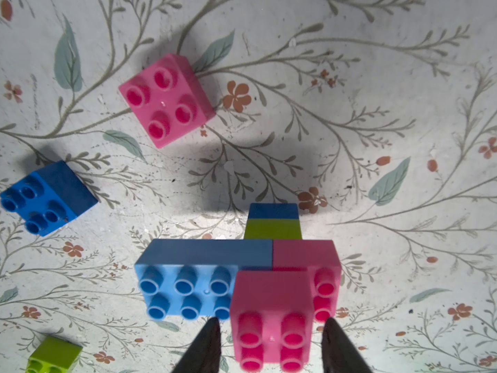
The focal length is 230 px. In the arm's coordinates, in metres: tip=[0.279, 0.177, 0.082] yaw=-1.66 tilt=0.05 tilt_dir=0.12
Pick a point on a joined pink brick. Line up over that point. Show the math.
Joined pink brick: pixel (308, 255)
Going straight down, the gripper lands at: (276, 330)
Gap right in the picture ≈ 0.015 m
Gap up in the picture ≈ 0.016 m
Picture right, in the arm's axes = (cos(yaw), sin(yaw)) = (cos(-1.66), sin(-1.66)) = (-0.089, -0.996)
Picture up, in the arm's axes = (-sin(yaw), cos(yaw)) = (0.996, -0.089)
Move = gap right × picture right + gap up × picture up = 0.015 × (-0.089, -0.996) + 0.016 × (0.996, -0.089) = (0.015, -0.016) m
New position = tip + move = (0.279, 0.177) + (0.015, -0.016) = (0.294, 0.161) m
Length of the move = √(0.015² + (-0.016)²) = 0.022 m
Lined up before the move (within 0.02 m)? 0.022 ≥ 0.02, so no
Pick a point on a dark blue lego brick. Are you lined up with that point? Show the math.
Dark blue lego brick: pixel (50, 196)
Going straight down, the gripper lands at: (276, 330)
Gap right in the picture ≈ -0.133 m
Gap up in the picture ≈ 0.029 m
Picture right, in the arm's axes = (cos(yaw), sin(yaw)) = (cos(-1.66), sin(-1.66)) = (-0.089, -0.996)
Picture up, in the arm's axes = (-sin(yaw), cos(yaw)) = (0.996, -0.089)
Move = gap right × picture right + gap up × picture up = -0.133 × (-0.089, -0.996) + 0.029 × (0.996, -0.089) = (0.041, 0.130) m
New position = tip + move = (0.279, 0.177) + (0.041, 0.130) = (0.320, 0.307) m
Length of the move = √(0.041² + 0.130²) = 0.136 m
Lined up (within 0.02 m)? 0.136 ≥ 0.02, so no
